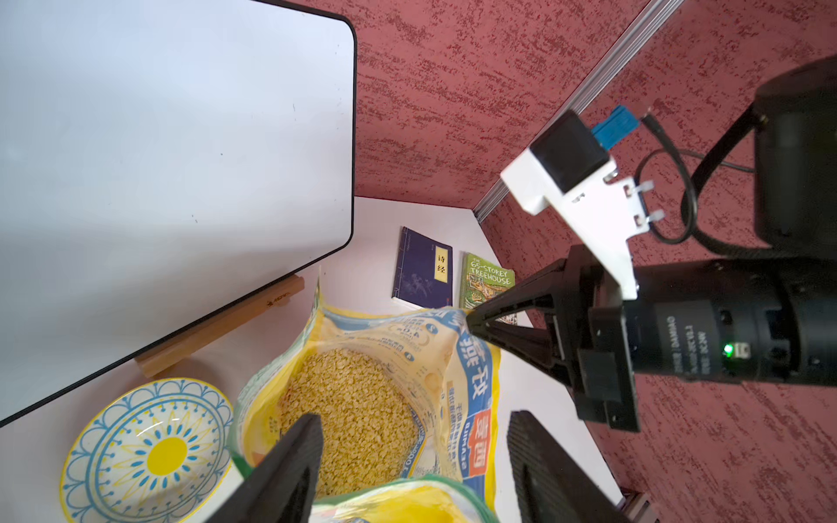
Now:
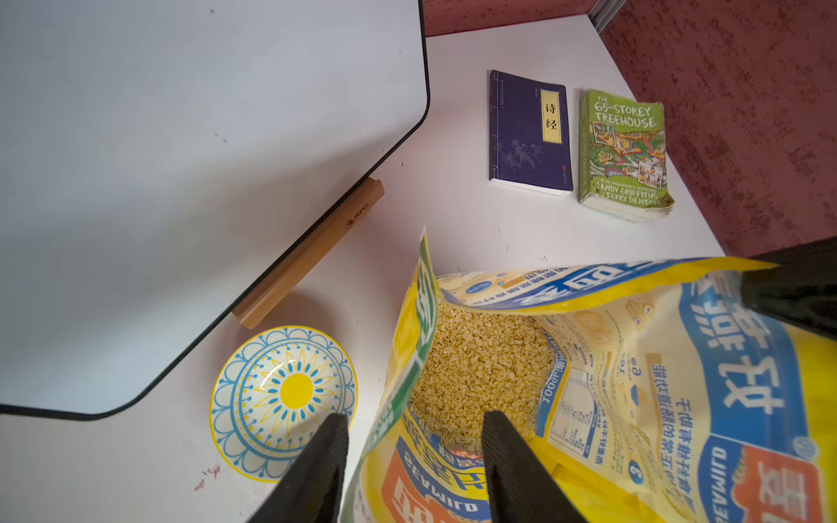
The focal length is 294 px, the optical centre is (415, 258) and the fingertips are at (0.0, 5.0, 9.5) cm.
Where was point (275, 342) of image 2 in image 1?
[166, 394]
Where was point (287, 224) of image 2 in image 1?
[208, 296]
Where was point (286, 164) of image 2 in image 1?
[232, 247]
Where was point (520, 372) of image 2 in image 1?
[386, 437]
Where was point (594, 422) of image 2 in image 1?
[434, 474]
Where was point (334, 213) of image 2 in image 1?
[259, 294]
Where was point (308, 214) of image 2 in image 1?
[234, 291]
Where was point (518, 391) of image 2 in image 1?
[383, 456]
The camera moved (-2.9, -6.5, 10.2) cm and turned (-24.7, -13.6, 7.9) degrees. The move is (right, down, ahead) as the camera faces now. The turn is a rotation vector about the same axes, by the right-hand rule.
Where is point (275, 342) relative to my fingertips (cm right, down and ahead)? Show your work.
In image 1: (166, 394)
Lens distortion: small
Corrected for the turn = (166, 394) rotated by (24.7, 13.6, -7.9) degrees = (293, 271)
Disparity in y = 271 - 342 = -71 px
Pixels from centre = 271 - 258 = 13 px
Depth = (focal length × move down - pixels from centre × move ahead) / disparity = (294 × (-6.5) - 13 × 10.2) / (-71) = (-1911 - 132.6) / (-71) = -2043.6 / (-71) = 28.8 cm
Right of the camera ≈ -13.6 cm
Down from the camera ≈ 7.6 cm
Offset = (right, down, depth) - fingertips = (-13.6, 7.6, 28.8) - (0.0, 5.0, 9.5) = (-13.6, 2.6, 19.3) cm
If I closed now, would that point be between the fingertips? no
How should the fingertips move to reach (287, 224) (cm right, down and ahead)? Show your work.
In image 1: (208, 296)
Lens distortion: small, but non-square pixels can throw off triangulation
Estimated depth ≈ 27.6 cm
Right of the camera ≈ -12.1 cm
Down from the camera ≈ -3.0 cm
Offset = (right, down, depth) - fingertips = (-12.1, -3.0, 27.6) - (0.0, 5.0, 9.5) = (-12.1, -8.0, 18.1) cm
If I closed now, would that point be between the fingertips? no
